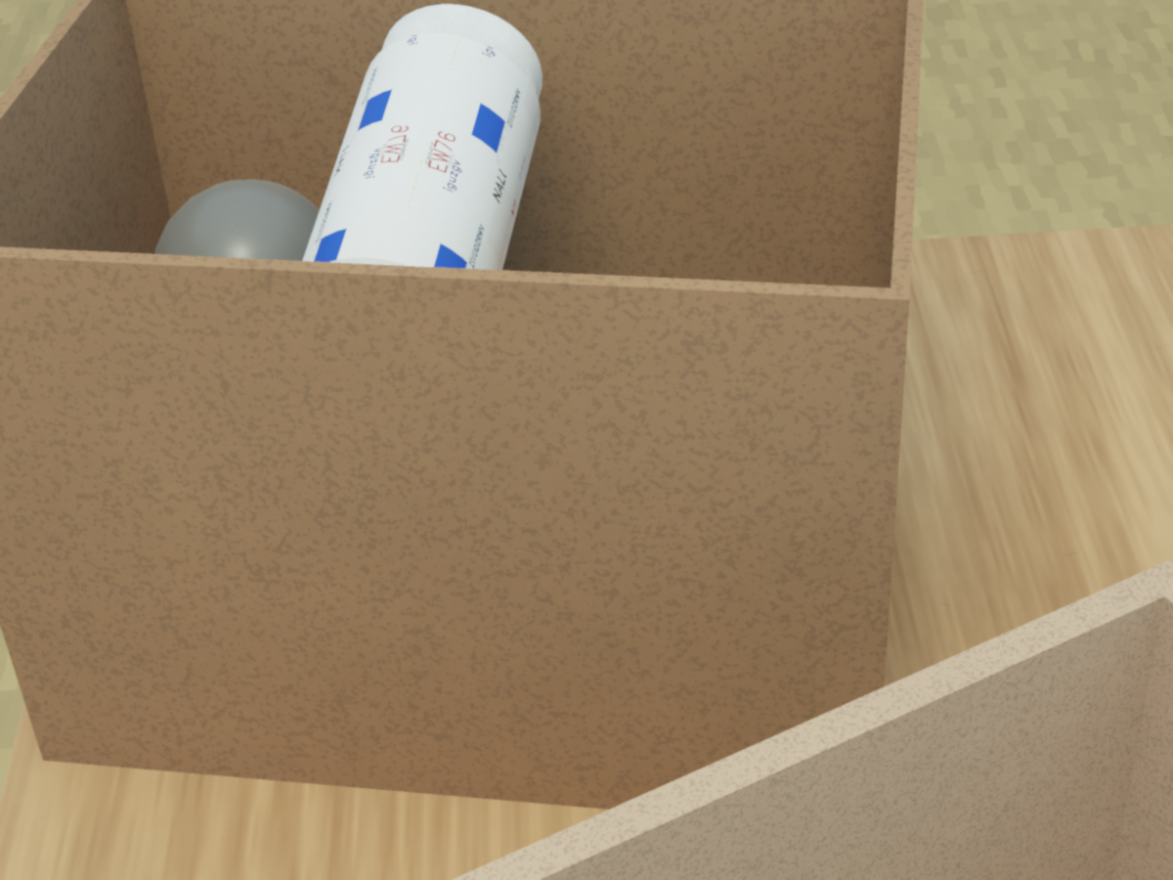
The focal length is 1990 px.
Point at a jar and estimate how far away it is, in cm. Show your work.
Location: (435, 147)
Opposite edges: (349, 124), (527, 169)
Span in pixels = √((527 − 349)² + (169 − 124)²) = 184 px
Physical span ≈ 6.0 cm
Distance from the camera = focal length × physical span ÷ span in pixels = 1990 × 6.0 ÷ 184 = 64.9 cm
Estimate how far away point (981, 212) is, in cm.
254.3
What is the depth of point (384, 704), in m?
0.675
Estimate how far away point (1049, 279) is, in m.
0.934
